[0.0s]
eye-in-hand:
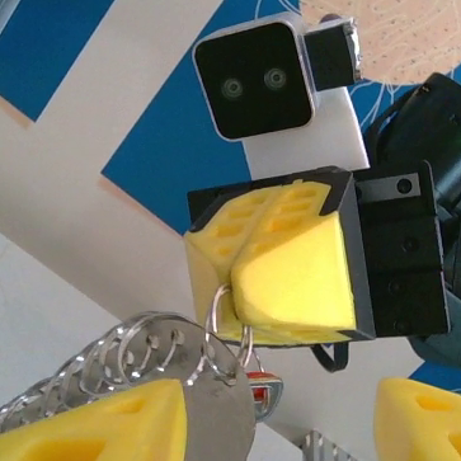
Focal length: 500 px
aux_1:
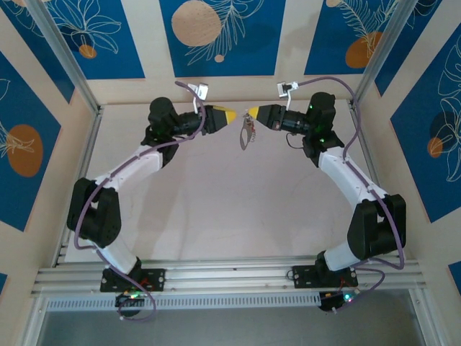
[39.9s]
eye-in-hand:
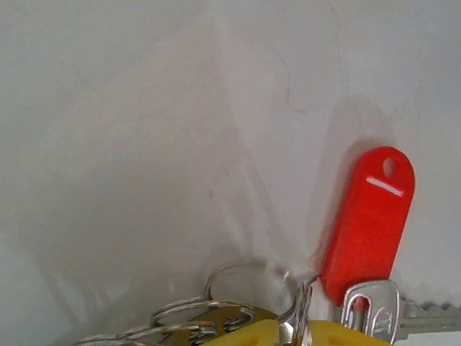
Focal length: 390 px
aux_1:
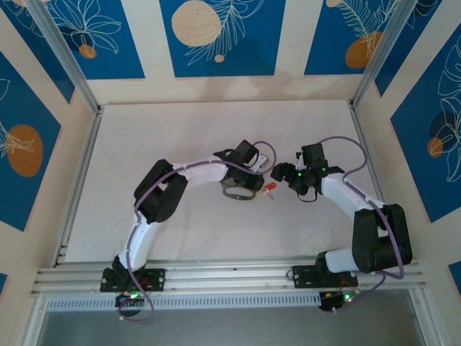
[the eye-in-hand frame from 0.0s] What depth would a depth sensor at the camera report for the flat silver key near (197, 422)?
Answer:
About 119 mm
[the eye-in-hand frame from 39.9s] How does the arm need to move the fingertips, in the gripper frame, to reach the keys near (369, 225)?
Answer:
Right 22 mm / up 16 mm / forward 28 mm
